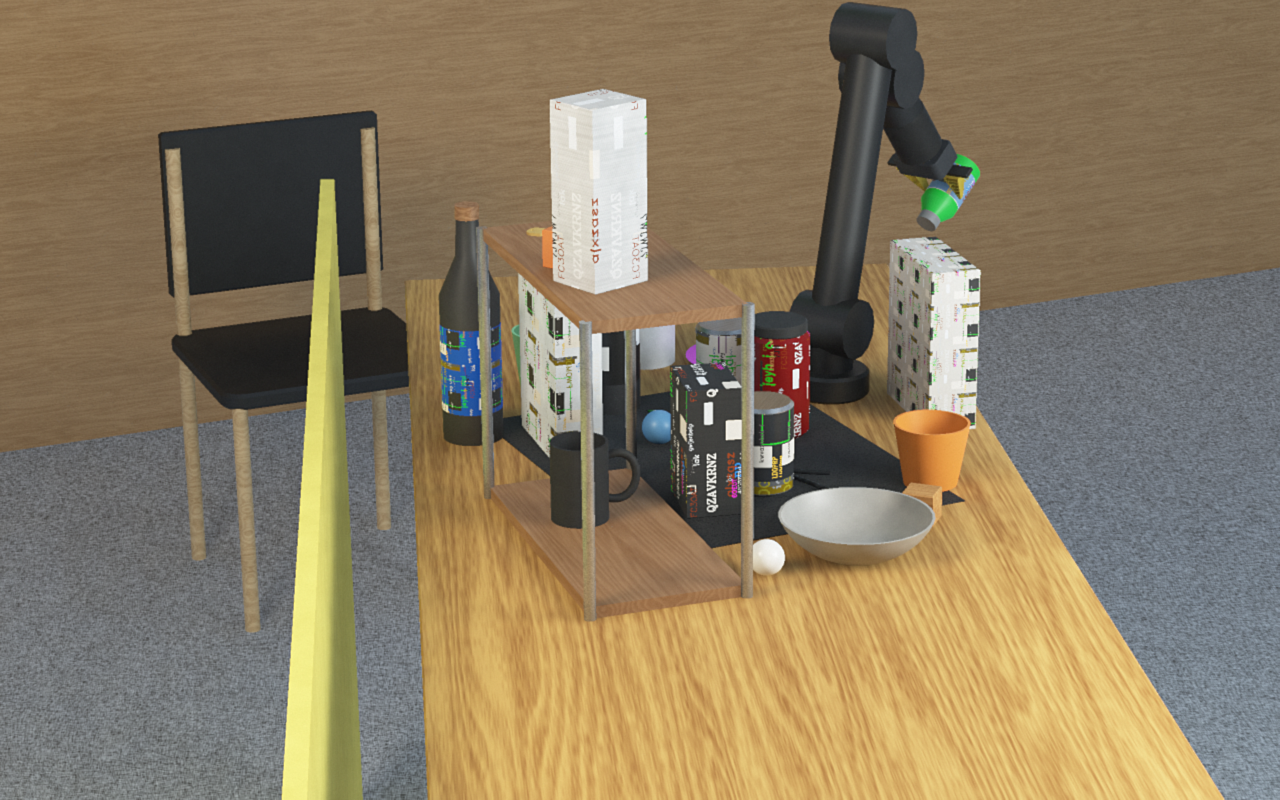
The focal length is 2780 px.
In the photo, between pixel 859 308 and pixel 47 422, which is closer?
pixel 859 308

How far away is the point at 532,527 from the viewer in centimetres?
317.1

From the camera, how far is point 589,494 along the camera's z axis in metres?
2.905

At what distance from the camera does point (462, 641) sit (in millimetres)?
2909

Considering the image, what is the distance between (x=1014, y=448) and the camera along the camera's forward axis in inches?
235.45

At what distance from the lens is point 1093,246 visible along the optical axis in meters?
6.998

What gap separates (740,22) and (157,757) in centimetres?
254.0

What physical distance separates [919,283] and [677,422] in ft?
1.392

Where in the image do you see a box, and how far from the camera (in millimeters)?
(705, 439), 3202 millimeters

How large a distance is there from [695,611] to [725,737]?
1.005 ft

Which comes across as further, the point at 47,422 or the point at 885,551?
the point at 47,422

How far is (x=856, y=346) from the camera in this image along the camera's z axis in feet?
11.809

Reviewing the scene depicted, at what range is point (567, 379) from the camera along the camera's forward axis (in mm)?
3360

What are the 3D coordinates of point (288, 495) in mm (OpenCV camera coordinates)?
(-727, 197, 5753)

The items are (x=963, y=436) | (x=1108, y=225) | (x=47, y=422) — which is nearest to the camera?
(x=963, y=436)

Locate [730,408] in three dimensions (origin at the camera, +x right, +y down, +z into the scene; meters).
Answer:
(0.104, 0.010, 3.195)

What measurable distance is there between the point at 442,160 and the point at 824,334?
9.068 ft

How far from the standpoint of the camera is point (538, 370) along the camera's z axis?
11.250 feet
